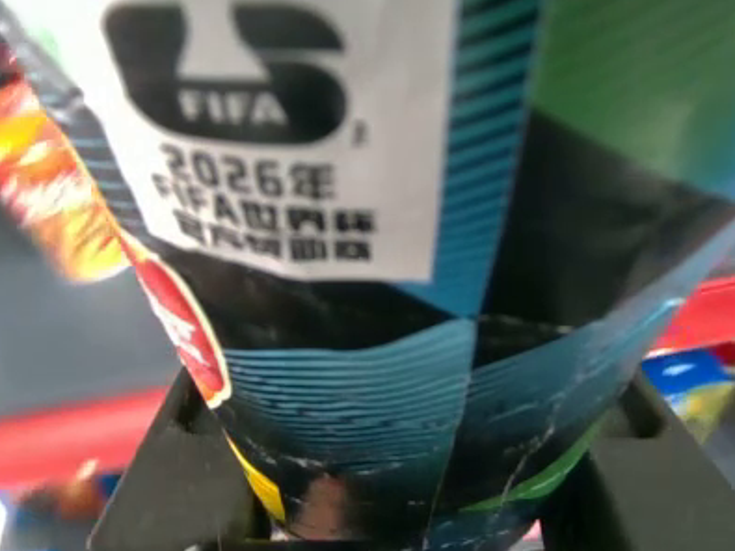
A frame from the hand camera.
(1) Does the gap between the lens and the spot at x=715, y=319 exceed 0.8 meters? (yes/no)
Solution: No.
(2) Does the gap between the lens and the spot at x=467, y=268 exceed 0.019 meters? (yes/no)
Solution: Yes.
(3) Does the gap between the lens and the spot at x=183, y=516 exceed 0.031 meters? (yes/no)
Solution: Yes.
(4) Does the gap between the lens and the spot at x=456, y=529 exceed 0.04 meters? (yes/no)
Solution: Yes.
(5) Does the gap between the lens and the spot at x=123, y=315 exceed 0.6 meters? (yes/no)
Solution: No.
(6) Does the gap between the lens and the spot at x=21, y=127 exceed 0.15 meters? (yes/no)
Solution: Yes.
